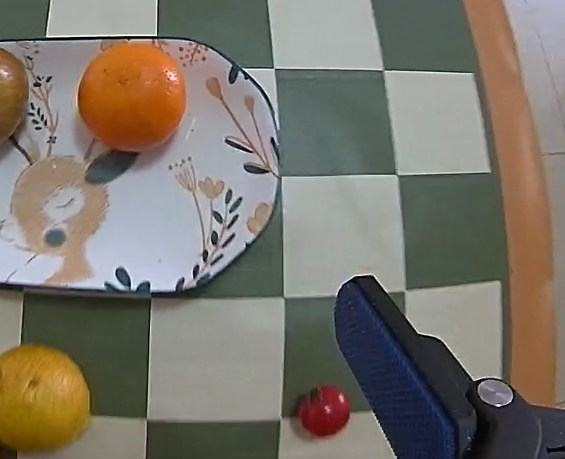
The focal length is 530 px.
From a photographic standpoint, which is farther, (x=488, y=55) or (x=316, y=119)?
(x=488, y=55)

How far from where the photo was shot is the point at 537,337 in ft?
1.128

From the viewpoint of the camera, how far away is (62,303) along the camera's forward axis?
300 mm

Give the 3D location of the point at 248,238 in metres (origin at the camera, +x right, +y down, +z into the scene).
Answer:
(-0.019, 0.005, 0.295)

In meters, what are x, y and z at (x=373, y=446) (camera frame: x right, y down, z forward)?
(0.065, 0.138, 0.317)

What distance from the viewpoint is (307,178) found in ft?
1.102

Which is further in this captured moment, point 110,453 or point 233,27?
point 233,27

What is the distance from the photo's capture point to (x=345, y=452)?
0.314 m

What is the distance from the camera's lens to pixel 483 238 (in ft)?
1.145

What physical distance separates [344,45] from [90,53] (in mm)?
175

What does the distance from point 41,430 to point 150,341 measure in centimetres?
8.6

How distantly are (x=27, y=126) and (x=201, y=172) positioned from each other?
0.116 metres

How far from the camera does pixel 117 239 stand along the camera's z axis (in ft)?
0.991

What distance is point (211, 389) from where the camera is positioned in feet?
1.006

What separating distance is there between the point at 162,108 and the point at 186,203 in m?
0.062

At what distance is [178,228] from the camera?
309 millimetres

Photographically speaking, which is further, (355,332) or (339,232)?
(339,232)
